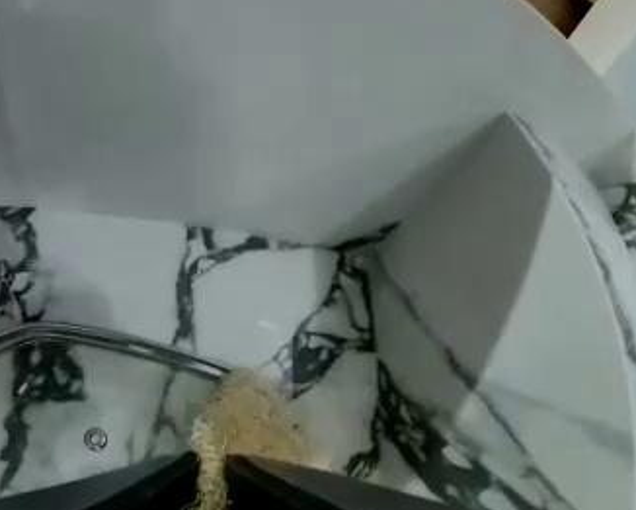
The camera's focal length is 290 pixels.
The camera sees the marble sink located at (71, 262) at a depth of 0.130 m.
The depth at pixel (32, 212) is 0.133 m.
The 3D distance between the marble sink located at (71, 262) and pixel (176, 83) comes to 0.116 m.
Looking through the camera, pixel (373, 247) is about 0.220 m away.
Pixel (373, 247) and pixel (20, 376) sit about 0.235 m from each other.
